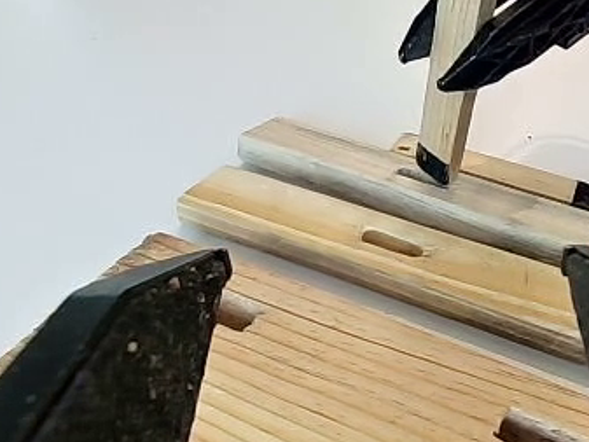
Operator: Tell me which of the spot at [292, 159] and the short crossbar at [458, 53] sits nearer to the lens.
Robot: the short crossbar at [458, 53]
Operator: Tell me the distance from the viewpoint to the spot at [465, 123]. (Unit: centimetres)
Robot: 26.8 centimetres
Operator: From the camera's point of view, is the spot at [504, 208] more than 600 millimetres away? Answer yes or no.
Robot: no
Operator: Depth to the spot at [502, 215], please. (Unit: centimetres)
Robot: 26.5 centimetres
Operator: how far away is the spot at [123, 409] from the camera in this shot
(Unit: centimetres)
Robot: 6.9 centimetres
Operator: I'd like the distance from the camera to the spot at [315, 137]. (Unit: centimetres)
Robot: 33.0 centimetres
